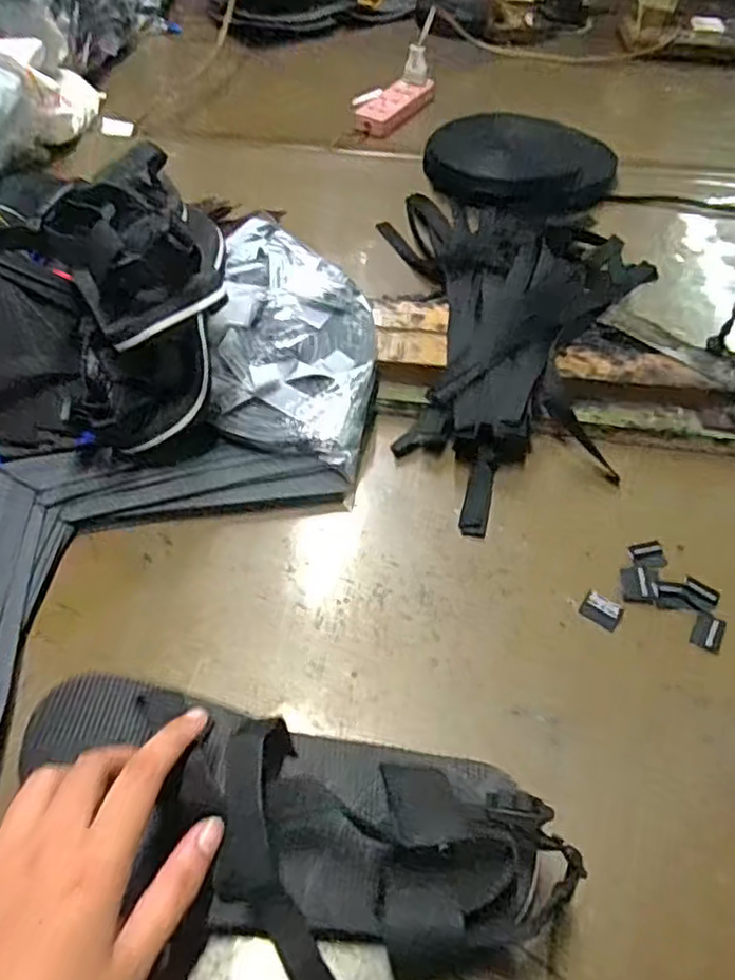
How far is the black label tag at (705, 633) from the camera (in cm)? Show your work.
Edge pixels: (714, 614), (702, 650)
Actual span ≈ 2.4 cm
Apparent span = √((714 − 702)² + (650 − 614)²) = 38 px
Focal length ≈ 710 px
Depth = focal length × actual span / apparent span = 710 × 2.4 / 38 = 44.8 cm
